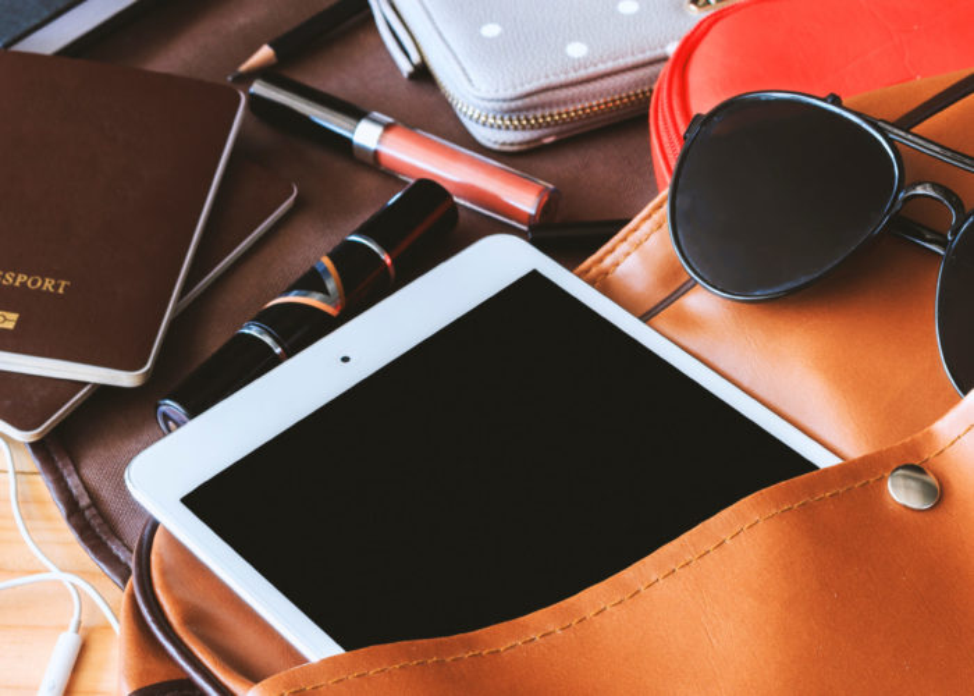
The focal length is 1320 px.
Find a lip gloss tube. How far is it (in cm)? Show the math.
Pixel: (405, 149)
Edges: (252, 88), (553, 210)
Span in pixels = sqrt((553 - 252)^2 + (210 - 88)^2) = 325 px
Actual span ≈ 10.5 cm
Depth = focal length * actual span / span in pixels = 1320 * 10.5 / 325 = 42.6 cm
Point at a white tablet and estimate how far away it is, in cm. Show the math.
Pixel: (461, 460)
Edges: (155, 515), (767, 409)
Span in pixels = sqrt((767 - 155)^2 + (515 - 409)^2) = 621 px
Actual span ≈ 15.9 cm
Depth = focal length * actual span / span in pixels = 1320 * 15.9 / 621 = 33.8 cm
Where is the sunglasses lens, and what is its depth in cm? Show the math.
Pixel: (778, 195)
Edges: (675, 240), (889, 148)
Span in pixels = sqrt((889 - 675)^2 + (240 - 148)^2) = 233 px
Actual span ≈ 6.4 cm
Depth = focal length * actual span / span in pixels = 1320 * 6.4 / 233 = 36.3 cm
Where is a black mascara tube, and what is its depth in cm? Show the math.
Pixel: (315, 299)
Edges: (159, 425), (448, 194)
Span in pixels = sqrt((448 - 159)^2 + (425 - 194)^2) = 370 px
Actual span ≈ 10.8 cm
Depth = focal length * actual span / span in pixels = 1320 * 10.8 / 370 = 38.5 cm
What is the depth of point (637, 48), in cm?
42.7
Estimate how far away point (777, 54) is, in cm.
39.6
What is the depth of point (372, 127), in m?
0.426
